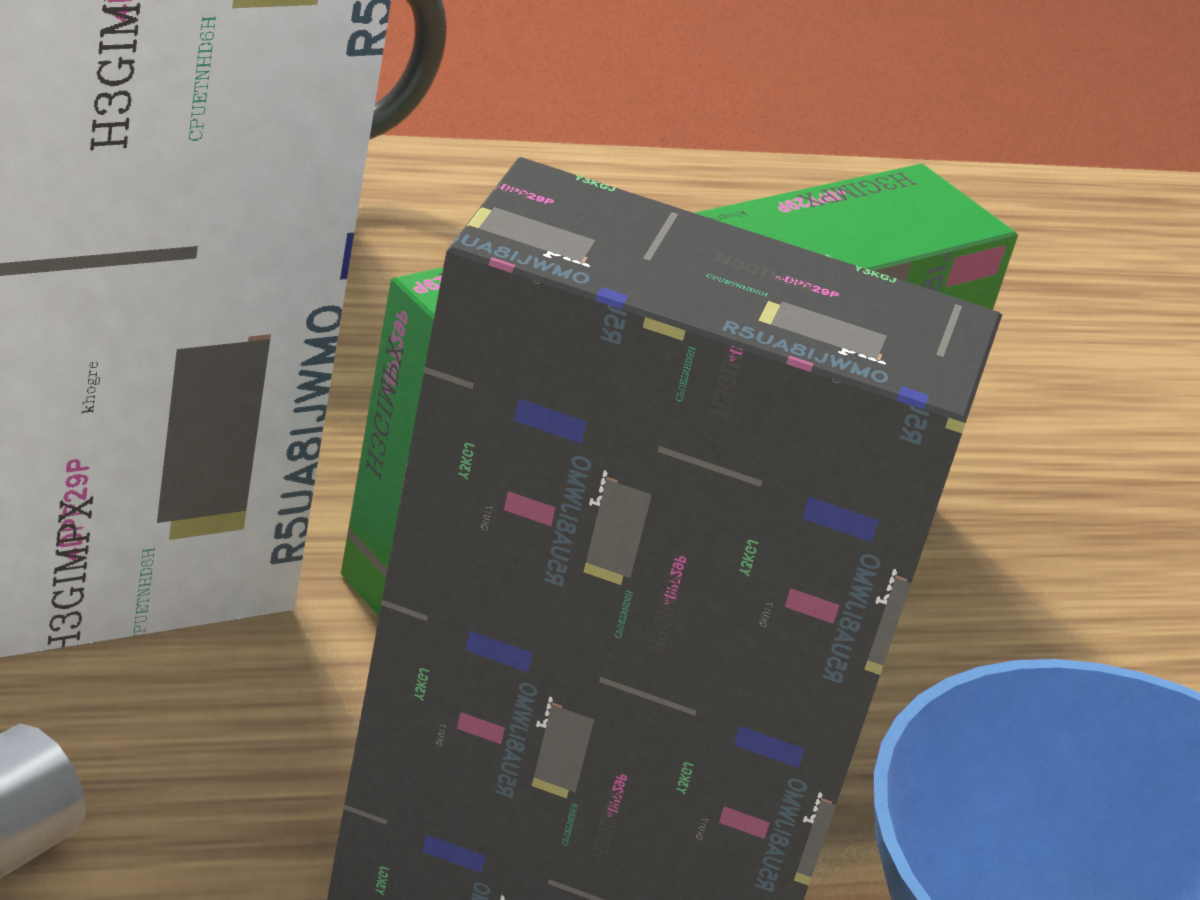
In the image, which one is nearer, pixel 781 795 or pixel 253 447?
pixel 781 795

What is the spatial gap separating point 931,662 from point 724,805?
0.602 feet

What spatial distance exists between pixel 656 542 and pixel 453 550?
0.134 feet

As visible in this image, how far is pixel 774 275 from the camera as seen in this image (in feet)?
1.474

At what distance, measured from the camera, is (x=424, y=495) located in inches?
18.29

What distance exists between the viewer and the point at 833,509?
44.0cm

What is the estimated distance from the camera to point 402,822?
20.06 inches

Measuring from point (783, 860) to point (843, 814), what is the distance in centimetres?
11.7

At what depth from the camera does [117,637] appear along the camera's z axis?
1.964 feet

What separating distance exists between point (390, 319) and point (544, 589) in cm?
13.9

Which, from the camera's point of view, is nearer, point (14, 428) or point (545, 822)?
point (545, 822)

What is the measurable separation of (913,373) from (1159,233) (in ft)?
1.556

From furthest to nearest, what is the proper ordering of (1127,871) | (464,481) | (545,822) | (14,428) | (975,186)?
(975,186) → (1127,871) → (14,428) → (545,822) → (464,481)

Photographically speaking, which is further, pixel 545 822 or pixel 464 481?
pixel 545 822

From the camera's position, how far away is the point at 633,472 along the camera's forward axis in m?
0.448

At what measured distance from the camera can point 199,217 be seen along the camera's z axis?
0.536 meters

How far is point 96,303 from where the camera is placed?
0.537 meters

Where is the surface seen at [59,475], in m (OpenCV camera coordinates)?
(-0.122, 0.006, 0.561)

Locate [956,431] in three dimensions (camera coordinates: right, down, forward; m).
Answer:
(0.061, -0.003, 0.424)

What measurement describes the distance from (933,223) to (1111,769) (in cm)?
15.3

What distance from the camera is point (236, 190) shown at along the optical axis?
53.6 cm

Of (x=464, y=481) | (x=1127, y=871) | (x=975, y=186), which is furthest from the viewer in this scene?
(x=975, y=186)

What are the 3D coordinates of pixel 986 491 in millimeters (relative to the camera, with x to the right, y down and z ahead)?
(113, 12, 724)
